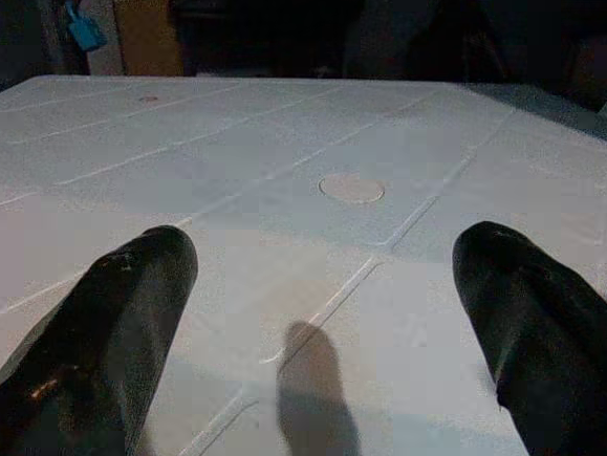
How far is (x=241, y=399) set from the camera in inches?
6.11

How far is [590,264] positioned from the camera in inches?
9.67

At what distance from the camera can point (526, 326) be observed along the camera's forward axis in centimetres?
7.4

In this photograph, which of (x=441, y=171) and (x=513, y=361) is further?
(x=441, y=171)

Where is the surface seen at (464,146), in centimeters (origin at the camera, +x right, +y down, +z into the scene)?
(15.8, -8.0, 41.9)

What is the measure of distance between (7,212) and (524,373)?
29.8 cm

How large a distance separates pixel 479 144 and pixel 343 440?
1.189 feet

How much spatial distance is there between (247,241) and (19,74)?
55.3 cm

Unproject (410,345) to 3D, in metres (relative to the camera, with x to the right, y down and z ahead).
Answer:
(0.046, 0.050, 0.183)

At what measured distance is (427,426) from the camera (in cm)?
14.9

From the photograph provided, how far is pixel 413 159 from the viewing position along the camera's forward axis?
1.243 feet

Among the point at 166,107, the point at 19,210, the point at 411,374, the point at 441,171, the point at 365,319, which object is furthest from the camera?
the point at 166,107

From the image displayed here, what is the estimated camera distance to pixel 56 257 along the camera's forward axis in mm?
227

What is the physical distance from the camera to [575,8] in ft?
2.941

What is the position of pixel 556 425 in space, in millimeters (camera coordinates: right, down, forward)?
(40, 31, 68)

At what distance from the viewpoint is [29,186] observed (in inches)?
11.82

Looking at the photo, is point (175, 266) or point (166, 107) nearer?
point (175, 266)

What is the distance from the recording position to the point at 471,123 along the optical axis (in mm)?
493

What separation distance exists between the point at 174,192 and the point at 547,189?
28.7 centimetres

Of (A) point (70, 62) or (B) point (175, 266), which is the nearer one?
(B) point (175, 266)

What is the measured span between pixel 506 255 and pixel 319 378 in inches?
4.04

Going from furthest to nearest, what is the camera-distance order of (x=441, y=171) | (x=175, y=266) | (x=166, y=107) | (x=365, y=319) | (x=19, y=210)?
1. (x=166, y=107)
2. (x=441, y=171)
3. (x=19, y=210)
4. (x=365, y=319)
5. (x=175, y=266)

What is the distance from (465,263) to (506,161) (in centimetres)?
33.1
